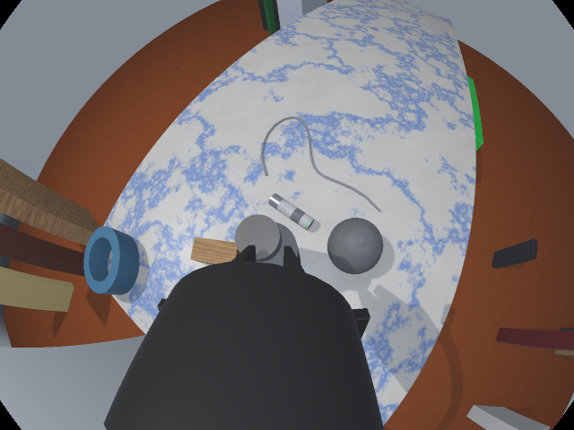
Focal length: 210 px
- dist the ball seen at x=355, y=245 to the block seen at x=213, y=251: 17 cm
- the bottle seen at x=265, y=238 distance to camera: 13 cm
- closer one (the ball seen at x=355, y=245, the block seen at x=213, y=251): the ball
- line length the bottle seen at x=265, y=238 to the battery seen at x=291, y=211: 15 cm
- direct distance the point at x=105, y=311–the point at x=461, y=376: 243 cm
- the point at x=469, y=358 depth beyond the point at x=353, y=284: 48 cm
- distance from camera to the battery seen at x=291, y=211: 28 cm
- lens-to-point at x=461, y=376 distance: 70 cm
